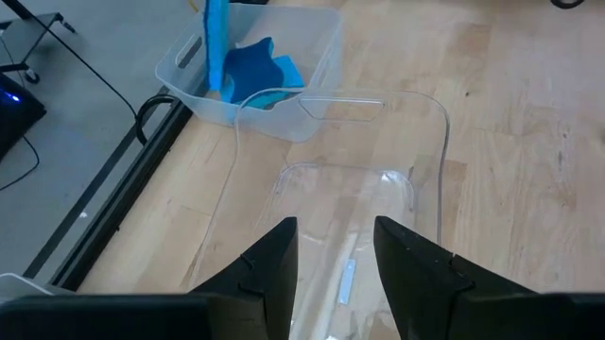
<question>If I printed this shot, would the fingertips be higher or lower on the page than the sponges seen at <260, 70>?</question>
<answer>In the shot, the fingertips appear lower than the sponges seen at <260, 70>.</answer>
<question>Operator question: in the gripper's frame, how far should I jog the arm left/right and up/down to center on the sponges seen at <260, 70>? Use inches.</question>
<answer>Go 2.5 inches left and 1.8 inches up.</answer>
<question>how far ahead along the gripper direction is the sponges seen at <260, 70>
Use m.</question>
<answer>0.283 metres in the pointing direction.</answer>
